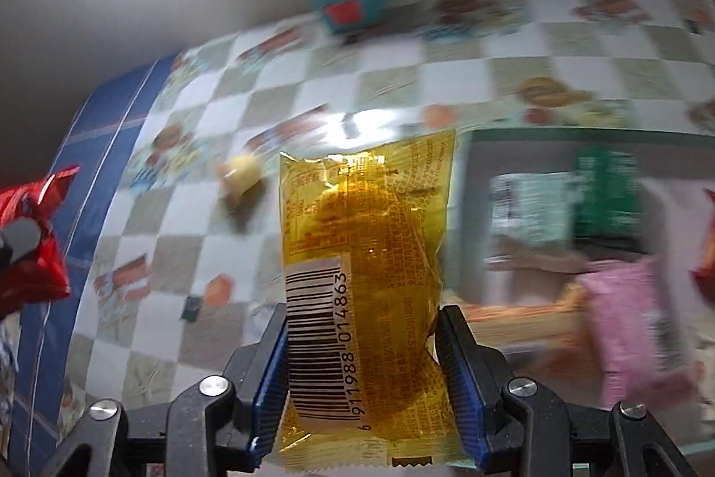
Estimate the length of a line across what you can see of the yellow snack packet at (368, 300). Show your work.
Actual span ≈ 4.2 cm
Edge pixels: (286, 303), (439, 299)
Span in the image = sqrt((439 - 286)^2 + (303 - 299)^2) = 153 px
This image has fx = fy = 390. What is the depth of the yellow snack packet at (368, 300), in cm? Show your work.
Depth = focal length * actual span / span in the image = 390 * 4.2 / 153 = 10.7 cm
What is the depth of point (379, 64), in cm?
38.0
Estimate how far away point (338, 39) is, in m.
0.424
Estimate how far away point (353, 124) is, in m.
0.348
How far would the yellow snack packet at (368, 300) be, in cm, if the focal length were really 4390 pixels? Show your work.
Depth = focal length * actual span / span in the image = 4390 * 4.2 / 153 = 120.5 cm
